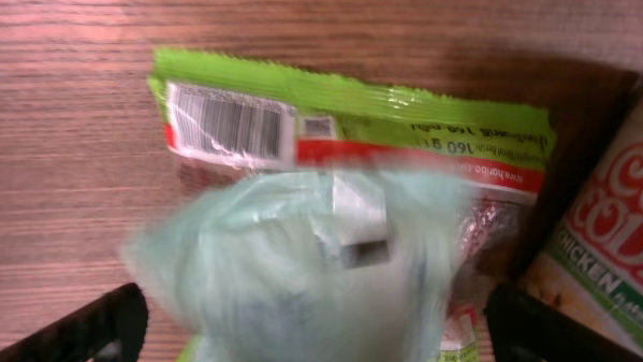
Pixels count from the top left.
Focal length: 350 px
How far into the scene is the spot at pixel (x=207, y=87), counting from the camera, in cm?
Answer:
roughly 12.7 centimeters
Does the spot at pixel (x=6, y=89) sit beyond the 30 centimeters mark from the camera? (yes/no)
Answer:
no
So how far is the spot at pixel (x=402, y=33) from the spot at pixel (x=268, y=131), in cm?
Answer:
roughly 6.0 centimeters
